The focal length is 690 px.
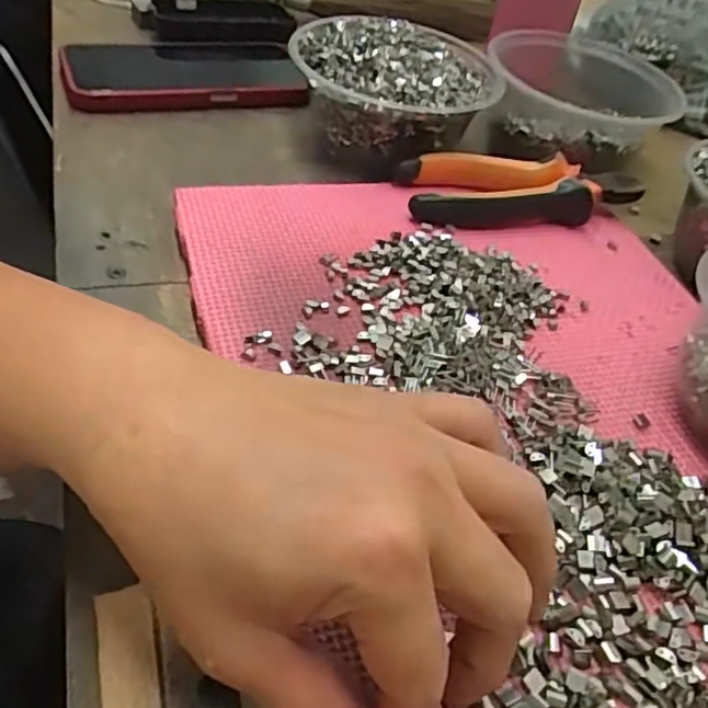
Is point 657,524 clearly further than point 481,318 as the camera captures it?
No

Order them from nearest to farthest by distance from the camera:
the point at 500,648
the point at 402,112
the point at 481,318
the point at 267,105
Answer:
1. the point at 500,648
2. the point at 481,318
3. the point at 402,112
4. the point at 267,105

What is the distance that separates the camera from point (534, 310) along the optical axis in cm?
34.8

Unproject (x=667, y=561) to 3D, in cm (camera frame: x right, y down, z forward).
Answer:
(11.5, 7.6, 25.2)

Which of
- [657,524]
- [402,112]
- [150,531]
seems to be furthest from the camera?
[402,112]

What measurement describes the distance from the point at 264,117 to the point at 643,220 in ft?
0.901

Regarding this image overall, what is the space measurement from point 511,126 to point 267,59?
0.213m

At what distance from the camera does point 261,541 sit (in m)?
0.154

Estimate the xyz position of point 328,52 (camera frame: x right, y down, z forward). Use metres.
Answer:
(-0.016, -0.190, 0.433)

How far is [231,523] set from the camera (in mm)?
156

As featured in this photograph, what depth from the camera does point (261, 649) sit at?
6.48 inches

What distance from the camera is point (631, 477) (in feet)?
0.901

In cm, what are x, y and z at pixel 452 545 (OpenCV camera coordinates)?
(2.4, 4.7, 16.9)

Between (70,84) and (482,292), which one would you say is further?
(70,84)

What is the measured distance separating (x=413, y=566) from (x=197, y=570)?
49 millimetres

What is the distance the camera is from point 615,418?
0.311 m

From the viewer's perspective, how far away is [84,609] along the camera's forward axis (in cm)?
22.8

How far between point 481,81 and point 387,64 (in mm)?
75

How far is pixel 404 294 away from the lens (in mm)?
342

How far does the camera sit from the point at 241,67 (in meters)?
0.557

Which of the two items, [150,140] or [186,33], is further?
[186,33]

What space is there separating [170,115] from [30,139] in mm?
494

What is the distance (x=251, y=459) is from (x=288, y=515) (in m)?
0.017
